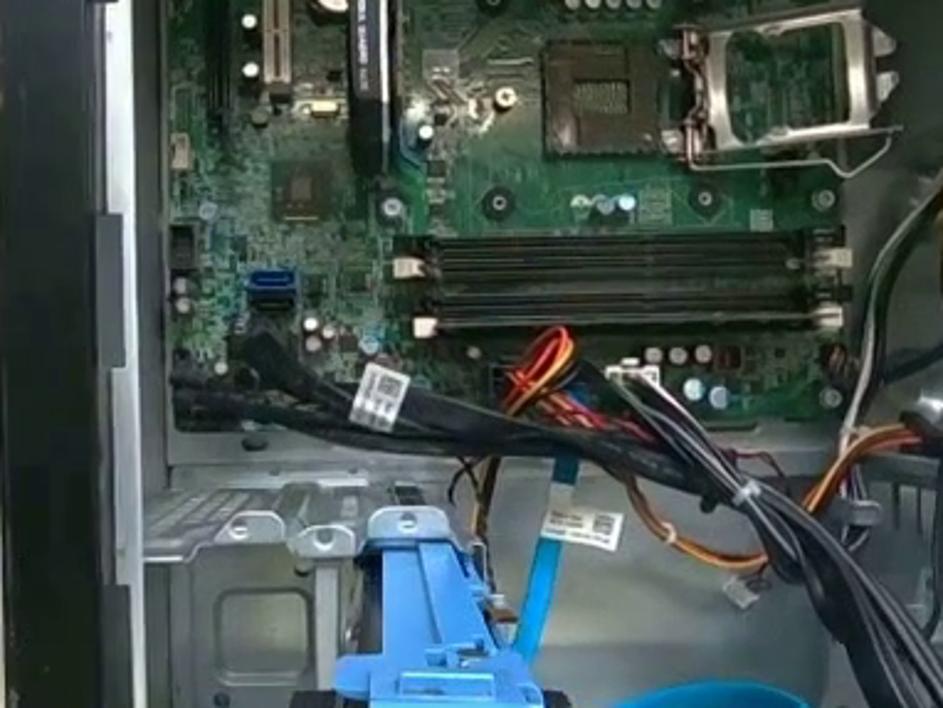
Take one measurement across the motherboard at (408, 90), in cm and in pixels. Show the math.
Actual size ~ 24.3 cm
Edge pixels: (166, 90), (847, 90)
Apparent size = 847 - 166 = 681 px
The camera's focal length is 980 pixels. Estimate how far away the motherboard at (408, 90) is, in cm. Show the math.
Depth = focal length * actual size / apparent size = 980 * 24.3 / 681 = 35.0 cm
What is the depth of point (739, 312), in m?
0.345
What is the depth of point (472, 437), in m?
0.284
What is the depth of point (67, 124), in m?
0.197
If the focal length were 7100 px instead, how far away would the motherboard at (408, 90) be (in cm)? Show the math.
Depth = focal length * actual size / apparent size = 7100 * 24.3 / 681 = 253.3 cm
